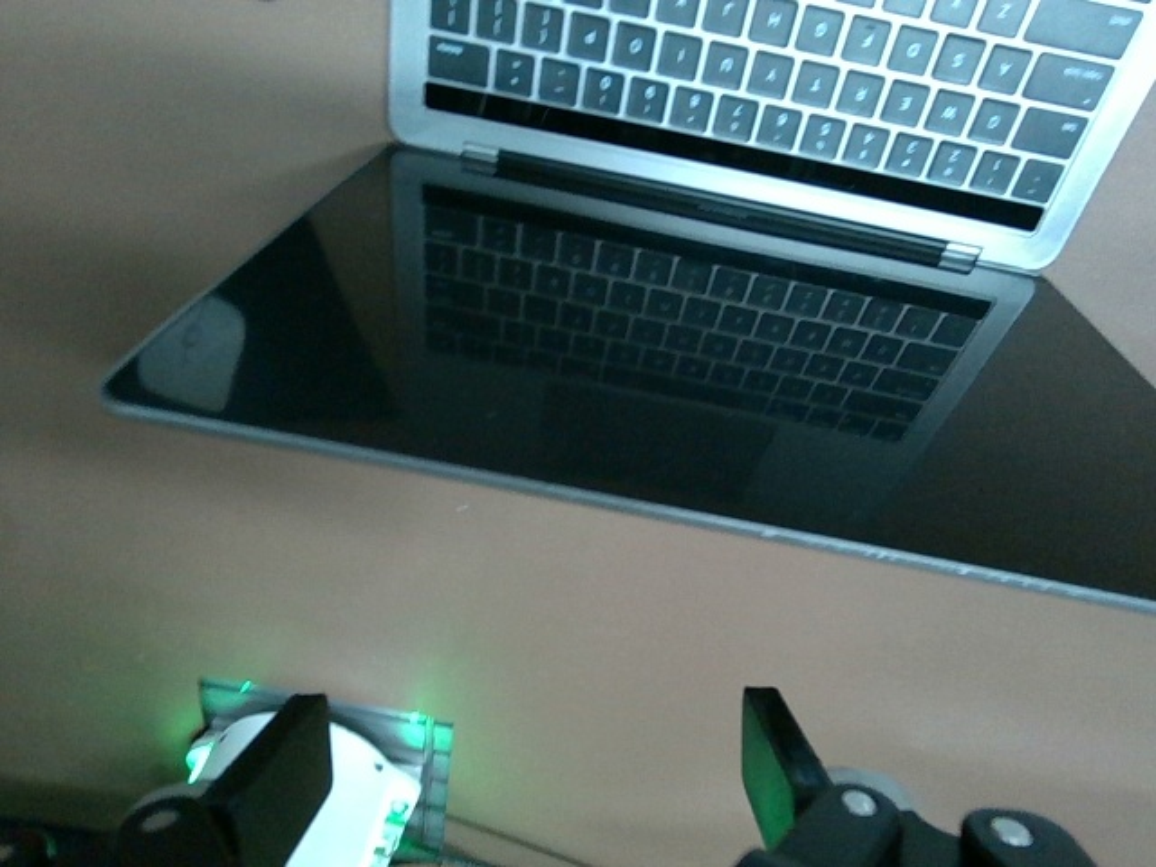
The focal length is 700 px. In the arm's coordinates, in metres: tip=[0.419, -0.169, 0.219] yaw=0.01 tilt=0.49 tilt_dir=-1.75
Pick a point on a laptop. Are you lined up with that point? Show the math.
Laptop: at (941, 134)
Going straight down, the gripper lands at: (602, 328)
Offset right in the picture ≈ 0.141 m
Offset up in the picture ≈ 0.089 m
Picture right, in the arm's axes = (cos(yaw), sin(yaw)) = (cos(0.01), sin(0.01)) = (1.000, 0.010)
Picture up, in the arm's axes = (-sin(yaw), cos(yaw)) = (-0.010, 1.000)
Move = offset right * picture right + offset up * picture up = 0.141 * (1.000, 0.010) + 0.089 * (-0.010, 1.000) = (0.140, 0.090) m
New position = tip + move = (0.419, -0.169) + (0.140, 0.090) = (0.559, -0.079) m
Distance to move = sqrt(0.140^2 + 0.090^2) = 0.166 m
Lined up (within 0.02 m)? 0.166 >= 0.02, so no
